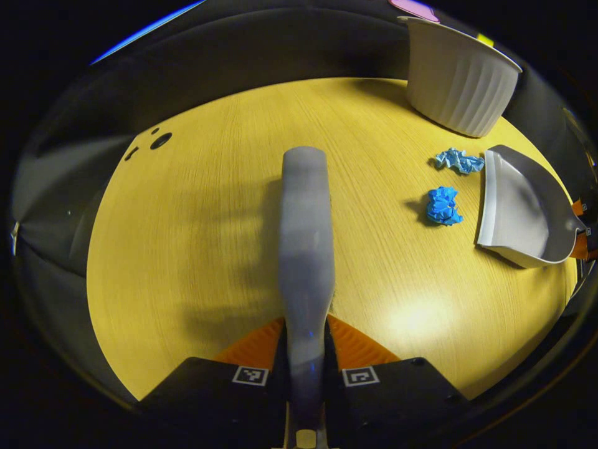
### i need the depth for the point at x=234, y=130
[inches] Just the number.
10.6

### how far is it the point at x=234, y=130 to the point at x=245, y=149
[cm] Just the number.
6.6

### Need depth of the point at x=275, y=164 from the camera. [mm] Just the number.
227

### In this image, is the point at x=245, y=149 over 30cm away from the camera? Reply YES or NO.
NO

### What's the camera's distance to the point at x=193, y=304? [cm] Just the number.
16.8

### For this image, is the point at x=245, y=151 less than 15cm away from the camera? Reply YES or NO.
NO

